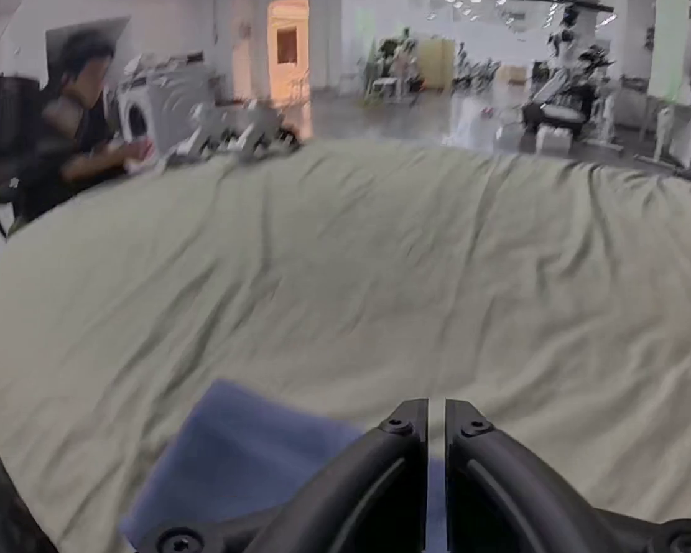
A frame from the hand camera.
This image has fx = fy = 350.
how far between the spot at (225, 377) and the spot at (654, 113)
Report lengths in m. Round it. Answer: approximately 5.6 meters
Can you measure the spot at (487, 37) to the spot at (512, 125) in m? Round it. Answer: approximately 3.0 meters
Is it the spot at (655, 74) or the spot at (225, 377) that's closer to the camera? Answer: the spot at (225, 377)
Please tell me the depth of the spot at (512, 125) as seen from the camera. Report lengths in m. Round it. Answer: approximately 3.9 meters
Can you estimate how far the spot at (655, 74) is from the spot at (529, 33) in m? Round it. Answer: approximately 3.4 meters
Range to the spot at (529, 33) in m? Round it. Answer: approximately 4.9 meters
